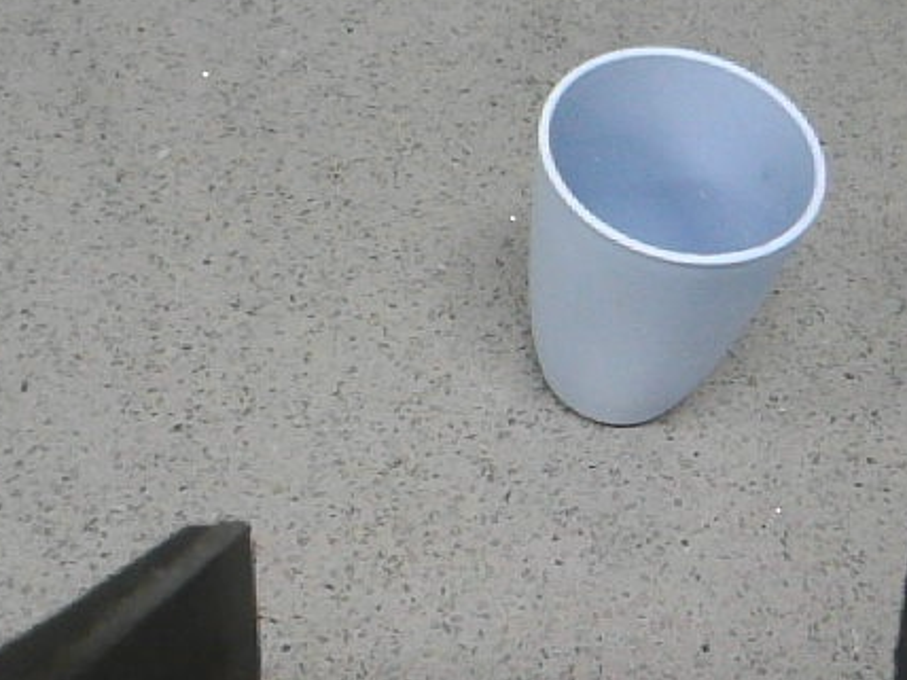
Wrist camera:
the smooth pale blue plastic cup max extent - 11.3 centimetres
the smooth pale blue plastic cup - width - 6.9 centimetres
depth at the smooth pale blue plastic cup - 32.7 centimetres
